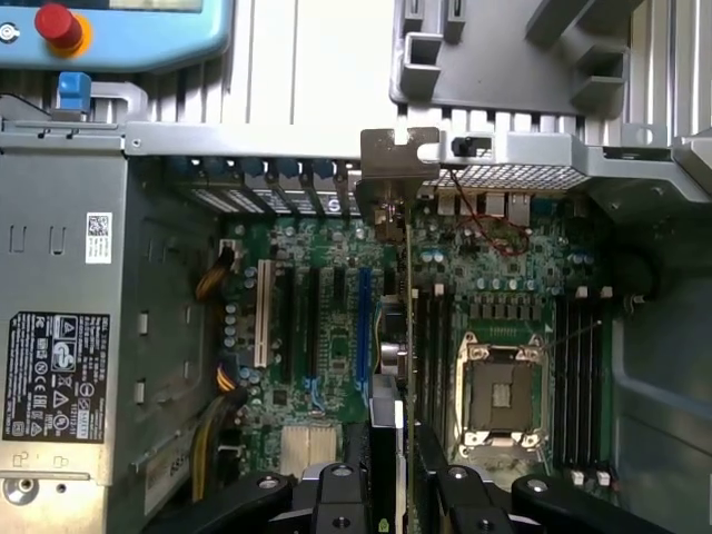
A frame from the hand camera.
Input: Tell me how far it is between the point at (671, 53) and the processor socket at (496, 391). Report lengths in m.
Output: 0.342
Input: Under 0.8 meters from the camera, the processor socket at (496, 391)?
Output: Yes.
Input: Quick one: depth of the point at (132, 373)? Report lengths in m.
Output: 0.232
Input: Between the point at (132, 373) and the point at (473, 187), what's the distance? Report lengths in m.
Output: 0.258
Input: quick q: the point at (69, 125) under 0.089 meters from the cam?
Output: No.
